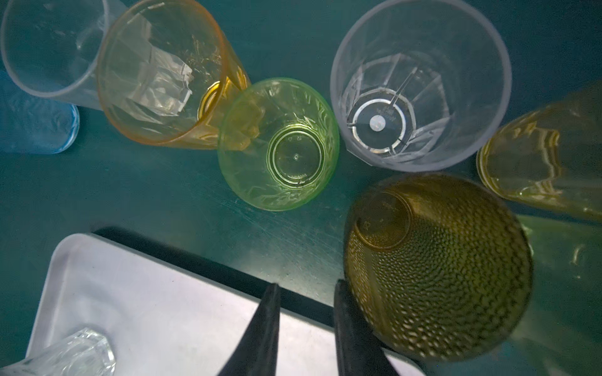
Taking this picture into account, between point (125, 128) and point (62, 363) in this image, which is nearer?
point (125, 128)

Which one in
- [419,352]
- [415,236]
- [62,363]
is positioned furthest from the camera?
[62,363]

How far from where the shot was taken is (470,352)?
0.087 meters

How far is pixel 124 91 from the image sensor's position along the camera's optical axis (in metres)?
0.132

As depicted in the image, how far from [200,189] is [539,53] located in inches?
12.55

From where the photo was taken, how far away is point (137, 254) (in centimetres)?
20.8

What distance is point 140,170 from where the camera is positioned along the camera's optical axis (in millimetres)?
221

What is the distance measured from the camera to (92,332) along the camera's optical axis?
8.58 inches

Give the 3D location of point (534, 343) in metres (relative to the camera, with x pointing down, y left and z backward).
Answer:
(0.126, -0.182, -0.167)

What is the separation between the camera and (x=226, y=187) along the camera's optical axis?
208 millimetres

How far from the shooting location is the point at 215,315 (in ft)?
0.659

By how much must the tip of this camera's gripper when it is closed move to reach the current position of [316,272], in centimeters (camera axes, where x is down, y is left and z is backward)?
(3.4, -1.4, -9.8)

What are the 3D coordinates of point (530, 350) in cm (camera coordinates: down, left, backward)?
(13.1, -18.0, -16.7)

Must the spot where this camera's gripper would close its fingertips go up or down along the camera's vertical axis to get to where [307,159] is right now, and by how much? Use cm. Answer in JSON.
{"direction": "up", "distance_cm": 6.2}

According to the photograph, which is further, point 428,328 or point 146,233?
point 146,233

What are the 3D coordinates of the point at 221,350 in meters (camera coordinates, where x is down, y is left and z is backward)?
(0.157, 0.076, -0.199)

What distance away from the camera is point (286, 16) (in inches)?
8.13

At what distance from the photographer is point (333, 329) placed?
18.1 cm

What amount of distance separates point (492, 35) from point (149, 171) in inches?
11.12

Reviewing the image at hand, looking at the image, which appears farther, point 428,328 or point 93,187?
point 93,187

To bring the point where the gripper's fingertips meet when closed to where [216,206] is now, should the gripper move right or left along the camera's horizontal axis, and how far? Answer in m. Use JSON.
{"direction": "left", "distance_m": 0.083}

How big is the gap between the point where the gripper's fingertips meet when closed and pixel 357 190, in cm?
11.4

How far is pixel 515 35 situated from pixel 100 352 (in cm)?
46.7

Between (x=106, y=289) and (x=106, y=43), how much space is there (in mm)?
224

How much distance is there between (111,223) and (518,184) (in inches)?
14.31

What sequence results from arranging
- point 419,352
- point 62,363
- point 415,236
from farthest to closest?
point 62,363
point 415,236
point 419,352

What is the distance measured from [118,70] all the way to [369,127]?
18.4cm
